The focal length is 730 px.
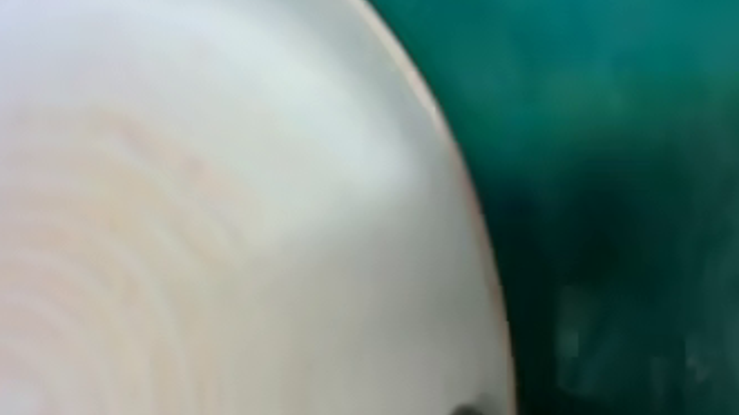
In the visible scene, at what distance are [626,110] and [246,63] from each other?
6.1cm

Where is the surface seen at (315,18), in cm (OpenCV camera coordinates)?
(-0.8, -3.0, 11.8)

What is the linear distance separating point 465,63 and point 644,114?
3.0 cm

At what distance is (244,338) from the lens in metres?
0.115

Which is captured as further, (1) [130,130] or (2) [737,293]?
(1) [130,130]

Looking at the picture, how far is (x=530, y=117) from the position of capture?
110mm

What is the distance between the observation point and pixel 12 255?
0.429 ft

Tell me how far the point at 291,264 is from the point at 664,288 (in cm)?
5.6

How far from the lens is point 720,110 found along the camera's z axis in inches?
3.96

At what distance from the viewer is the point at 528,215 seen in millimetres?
108

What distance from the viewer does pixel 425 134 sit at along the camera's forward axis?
110 millimetres

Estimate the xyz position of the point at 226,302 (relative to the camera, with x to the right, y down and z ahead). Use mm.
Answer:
(-21, 14, 117)

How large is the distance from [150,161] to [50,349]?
1.32 inches

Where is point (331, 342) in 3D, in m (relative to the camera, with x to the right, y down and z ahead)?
(-0.005, 0.020, 0.110)

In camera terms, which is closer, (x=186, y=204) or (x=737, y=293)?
(x=737, y=293)

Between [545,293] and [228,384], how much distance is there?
49 millimetres

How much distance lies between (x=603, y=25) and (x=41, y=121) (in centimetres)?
9.5

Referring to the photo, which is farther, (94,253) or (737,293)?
(94,253)

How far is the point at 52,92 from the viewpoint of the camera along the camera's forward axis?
0.133 m

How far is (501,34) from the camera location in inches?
4.49

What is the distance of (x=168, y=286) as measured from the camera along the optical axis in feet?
0.396
